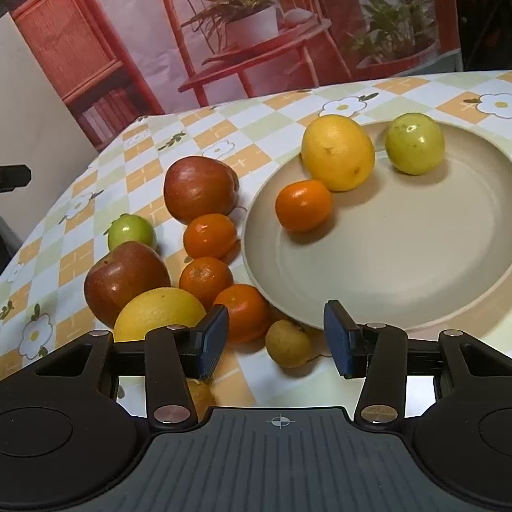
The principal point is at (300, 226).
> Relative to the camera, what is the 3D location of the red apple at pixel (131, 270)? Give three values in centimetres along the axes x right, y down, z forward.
(-9.9, 2.8, 22.6)
